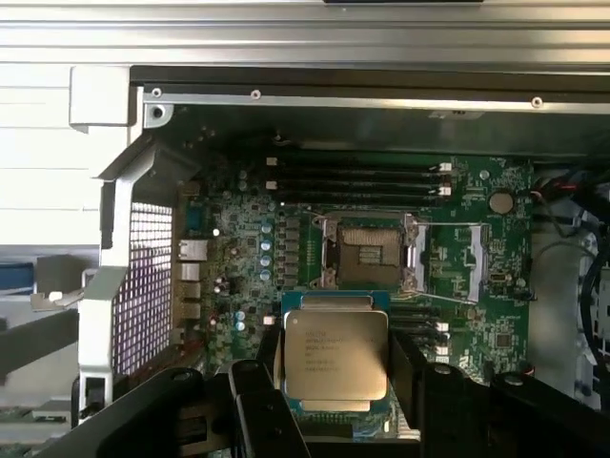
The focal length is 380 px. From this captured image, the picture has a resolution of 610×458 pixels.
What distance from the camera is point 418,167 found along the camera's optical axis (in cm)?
33.2

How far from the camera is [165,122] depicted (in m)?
0.191

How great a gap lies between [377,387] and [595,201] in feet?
1.006

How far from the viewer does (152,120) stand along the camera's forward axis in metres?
0.191

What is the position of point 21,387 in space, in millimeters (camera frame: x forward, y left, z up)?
(358, 273, -149)

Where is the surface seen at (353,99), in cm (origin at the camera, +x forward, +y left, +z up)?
(18.5, -2.4, 6.6)

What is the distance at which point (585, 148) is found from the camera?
0.904 feet

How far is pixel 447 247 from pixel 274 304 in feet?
0.532

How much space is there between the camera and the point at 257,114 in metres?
0.214

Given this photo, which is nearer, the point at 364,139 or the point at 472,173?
the point at 364,139

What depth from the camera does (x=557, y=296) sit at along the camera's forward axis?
1.117 feet

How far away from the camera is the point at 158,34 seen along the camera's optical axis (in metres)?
0.362

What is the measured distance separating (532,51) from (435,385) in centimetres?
37.4

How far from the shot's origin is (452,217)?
0.334 meters

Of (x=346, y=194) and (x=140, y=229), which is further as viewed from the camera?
(x=346, y=194)

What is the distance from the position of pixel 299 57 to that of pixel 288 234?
0.170 m

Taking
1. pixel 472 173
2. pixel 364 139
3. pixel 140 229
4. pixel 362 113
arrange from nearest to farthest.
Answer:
pixel 362 113, pixel 140 229, pixel 364 139, pixel 472 173

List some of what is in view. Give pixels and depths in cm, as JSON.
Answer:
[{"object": "cpu", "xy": [336, 355], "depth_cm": 13.7}]
